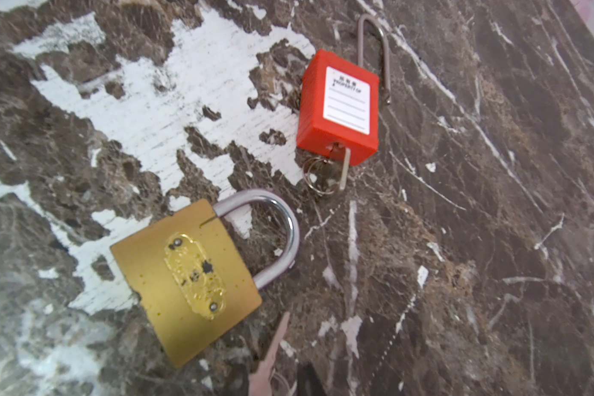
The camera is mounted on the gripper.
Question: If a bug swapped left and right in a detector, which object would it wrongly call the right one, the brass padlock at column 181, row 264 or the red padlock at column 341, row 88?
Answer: the brass padlock

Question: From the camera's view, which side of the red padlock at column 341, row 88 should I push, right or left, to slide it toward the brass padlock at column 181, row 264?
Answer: right

